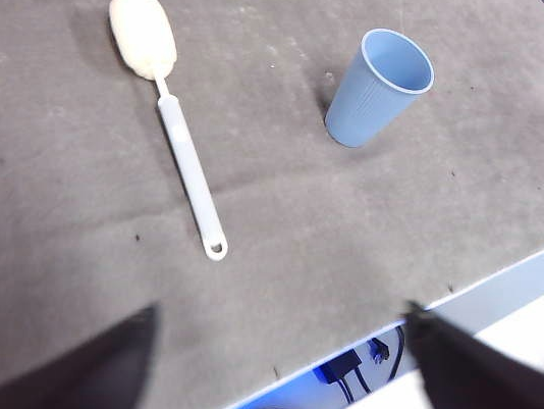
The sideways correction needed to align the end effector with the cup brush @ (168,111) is 11 cm to the left.
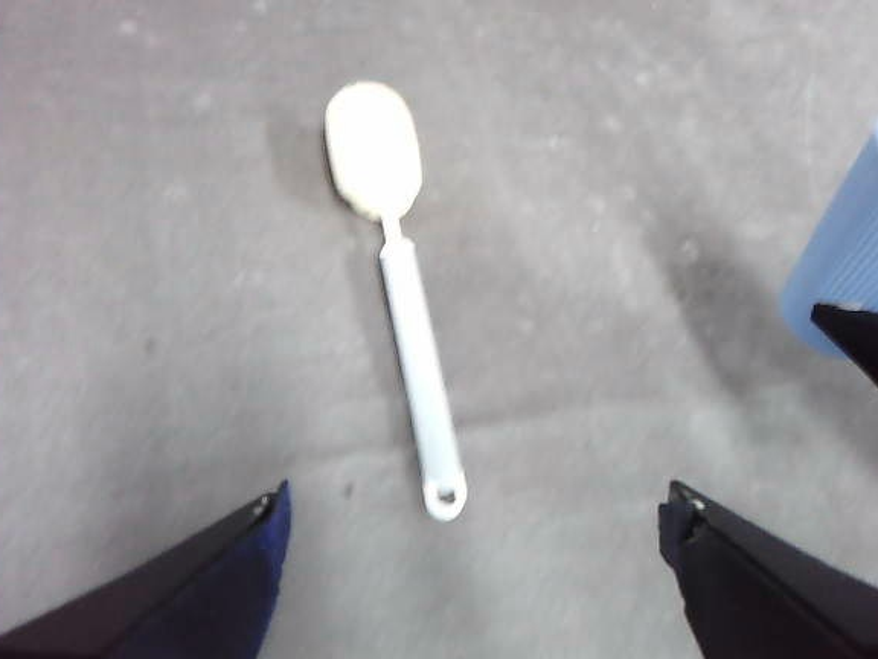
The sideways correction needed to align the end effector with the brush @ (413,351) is 3 cm to the left.
